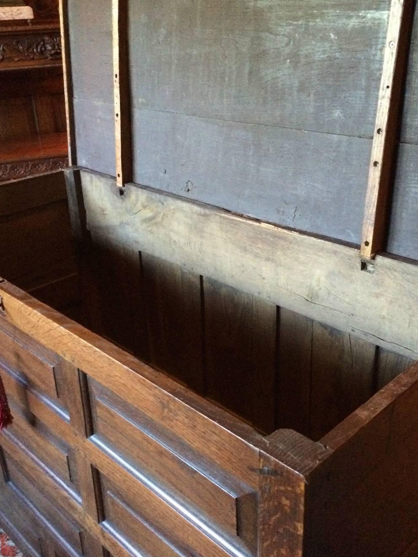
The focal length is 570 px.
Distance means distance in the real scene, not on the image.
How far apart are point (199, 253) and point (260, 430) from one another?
1.63 ft

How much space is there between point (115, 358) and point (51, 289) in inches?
41.1

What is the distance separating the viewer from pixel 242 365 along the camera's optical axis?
4.98 ft

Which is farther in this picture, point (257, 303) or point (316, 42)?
point (257, 303)

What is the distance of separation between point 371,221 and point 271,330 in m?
0.44

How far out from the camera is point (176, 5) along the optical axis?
51.1 inches

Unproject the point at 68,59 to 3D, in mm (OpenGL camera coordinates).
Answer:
(-402, 625, -1638)

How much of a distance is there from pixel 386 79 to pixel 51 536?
3.71ft

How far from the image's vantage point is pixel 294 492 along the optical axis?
0.58 meters

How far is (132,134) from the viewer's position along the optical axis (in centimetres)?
153

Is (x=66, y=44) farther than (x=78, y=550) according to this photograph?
Yes

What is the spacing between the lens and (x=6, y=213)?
5.35 ft

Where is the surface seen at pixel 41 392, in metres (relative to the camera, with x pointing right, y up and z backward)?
(-0.30, -0.21, -1.04)

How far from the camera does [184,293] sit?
1588mm

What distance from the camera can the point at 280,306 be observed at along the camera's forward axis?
1.34 meters

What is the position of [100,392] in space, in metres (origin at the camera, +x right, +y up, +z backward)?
(-0.17, -0.18, -0.88)

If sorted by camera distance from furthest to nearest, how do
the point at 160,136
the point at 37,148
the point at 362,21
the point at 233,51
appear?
the point at 37,148
the point at 160,136
the point at 233,51
the point at 362,21

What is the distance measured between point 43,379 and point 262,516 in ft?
1.70

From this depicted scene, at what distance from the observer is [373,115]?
3.32ft

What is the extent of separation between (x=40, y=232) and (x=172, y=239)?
46 cm

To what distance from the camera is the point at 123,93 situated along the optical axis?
1.49 m

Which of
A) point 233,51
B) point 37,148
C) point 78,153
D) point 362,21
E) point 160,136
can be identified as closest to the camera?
point 362,21
